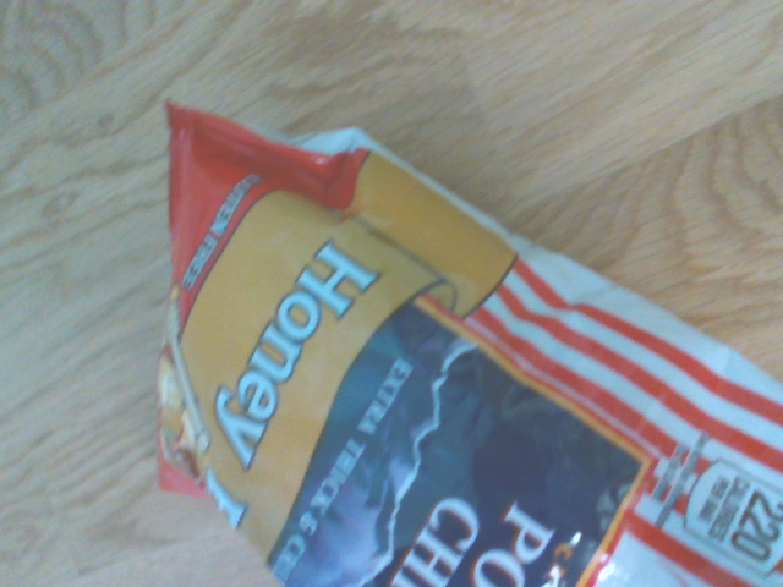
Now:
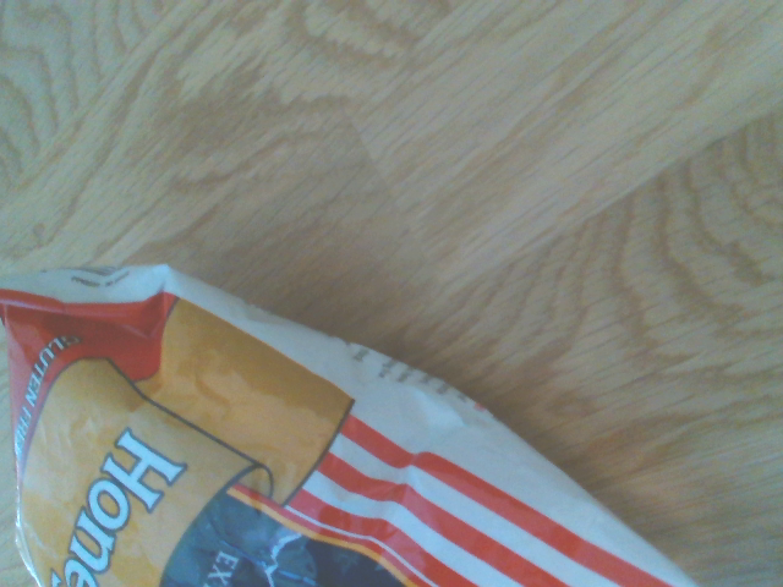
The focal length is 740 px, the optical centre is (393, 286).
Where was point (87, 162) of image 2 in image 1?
[179, 59]
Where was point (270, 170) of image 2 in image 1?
[373, 87]
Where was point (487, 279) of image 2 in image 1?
[559, 196]
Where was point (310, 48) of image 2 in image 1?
out of view
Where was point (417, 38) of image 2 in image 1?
out of view
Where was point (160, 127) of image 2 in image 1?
[267, 37]
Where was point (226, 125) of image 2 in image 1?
[336, 43]
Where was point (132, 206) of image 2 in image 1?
[221, 104]
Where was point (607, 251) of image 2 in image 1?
[665, 180]
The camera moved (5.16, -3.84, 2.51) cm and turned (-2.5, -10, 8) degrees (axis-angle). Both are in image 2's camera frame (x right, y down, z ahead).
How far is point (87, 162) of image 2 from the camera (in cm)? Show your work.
In image 1: (179, 59)
Lens distortion: small
With the camera's turn undone = (179, 59) rotated by (2.5, 10, -8) degrees = (281, 55)
Parallax in x = 281 - 87 = 194 px
Pixels from centre = 281 - 393 = -112 px
Depth = (focal length * move right - pixels from centre * move ahead) / parallax = (740 * 5.16 - (-112) * 2.51) / 194 = (3818.4 - (-281.12)) / 194 = 4099.52 / 194 = 21.1 cm
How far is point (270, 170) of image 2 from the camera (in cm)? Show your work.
In image 1: (373, 87)
Lens distortion: small
With the camera's turn undone = (373, 87) rotated by (2.5, 10, -8) degrees = (473, 46)
Parallax in x = 473 - 270 = 203 px
Pixels from centre = 473 - 393 = 80 px
Depth = (focal length * move right - pixels from centre * move ahead) / parallax = (740 * 5.16 - 80 * 2.51) / 203 = (3818.4 - 200.8) / 203 = 3617.6 / 203 = 17.8 cm
